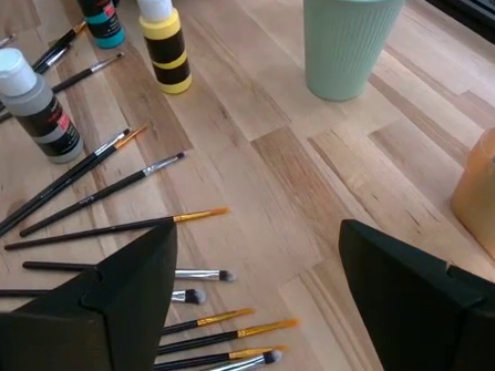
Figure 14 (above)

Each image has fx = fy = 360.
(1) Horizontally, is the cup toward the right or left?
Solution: right
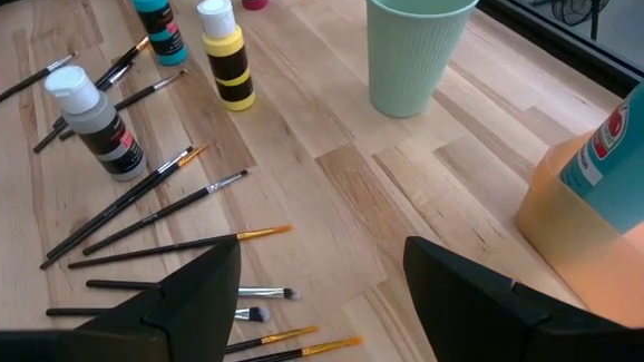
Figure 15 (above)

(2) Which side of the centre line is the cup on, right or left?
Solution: right
